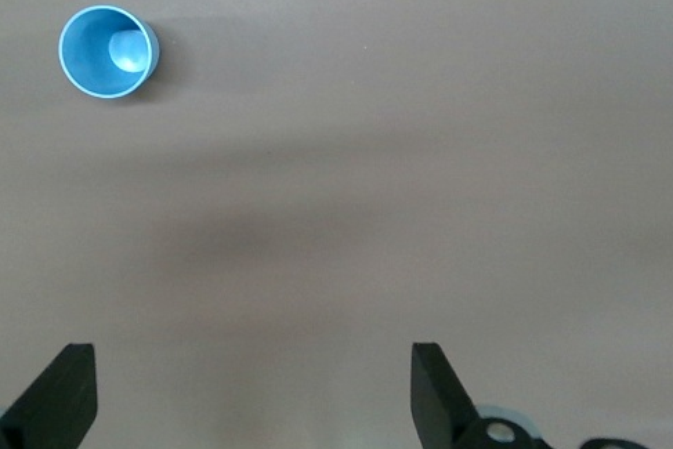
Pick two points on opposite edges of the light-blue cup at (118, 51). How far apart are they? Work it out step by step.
True size ≈ 8.6 cm
Edges: (60, 51), (158, 51)
Size in pixels = 158 − 60 = 98 px
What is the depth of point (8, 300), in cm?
62.2
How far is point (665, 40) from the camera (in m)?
0.593
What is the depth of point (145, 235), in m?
0.613
